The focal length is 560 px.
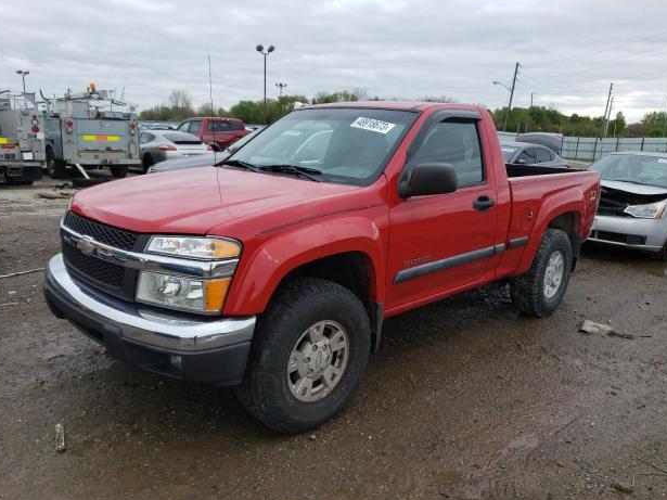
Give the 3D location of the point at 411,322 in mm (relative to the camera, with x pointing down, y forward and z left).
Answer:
(648, 4981, -696)

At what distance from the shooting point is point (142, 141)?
48.0 feet

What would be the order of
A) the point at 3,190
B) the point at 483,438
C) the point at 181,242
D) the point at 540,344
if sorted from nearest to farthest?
1. the point at 181,242
2. the point at 483,438
3. the point at 540,344
4. the point at 3,190

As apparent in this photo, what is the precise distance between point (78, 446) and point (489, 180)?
320 cm

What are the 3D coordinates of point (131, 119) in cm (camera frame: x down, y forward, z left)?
(-318, 1365, 493)

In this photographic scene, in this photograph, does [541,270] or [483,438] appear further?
[541,270]

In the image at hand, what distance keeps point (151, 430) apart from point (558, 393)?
2628mm

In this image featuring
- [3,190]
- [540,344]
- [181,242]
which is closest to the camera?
[181,242]

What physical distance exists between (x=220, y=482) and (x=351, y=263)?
1.39m

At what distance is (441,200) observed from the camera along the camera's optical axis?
3724 millimetres

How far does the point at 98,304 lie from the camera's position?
2.88m

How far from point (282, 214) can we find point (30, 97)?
1214 cm

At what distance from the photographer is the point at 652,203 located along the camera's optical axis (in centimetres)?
768

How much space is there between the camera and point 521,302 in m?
5.12

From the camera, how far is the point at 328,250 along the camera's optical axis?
2984 millimetres

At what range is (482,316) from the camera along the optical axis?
527cm

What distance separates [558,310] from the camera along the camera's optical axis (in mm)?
5568

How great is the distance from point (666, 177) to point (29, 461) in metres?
8.78

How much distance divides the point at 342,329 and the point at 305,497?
0.92 meters

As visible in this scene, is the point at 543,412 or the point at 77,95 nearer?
the point at 543,412

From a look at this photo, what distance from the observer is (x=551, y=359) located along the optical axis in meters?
4.35

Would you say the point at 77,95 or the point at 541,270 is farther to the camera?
the point at 77,95

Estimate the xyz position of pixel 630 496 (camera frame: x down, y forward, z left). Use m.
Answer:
(1.21, 2.75, -1.47)
